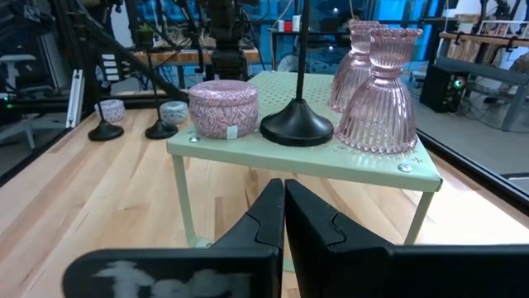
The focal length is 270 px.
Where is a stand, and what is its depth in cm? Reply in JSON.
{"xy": [294, 127], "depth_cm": 22.8}
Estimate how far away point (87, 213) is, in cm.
35.1
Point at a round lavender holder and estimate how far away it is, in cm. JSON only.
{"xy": [223, 99], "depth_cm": 21.5}
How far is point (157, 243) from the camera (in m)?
0.308
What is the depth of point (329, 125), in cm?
24.1
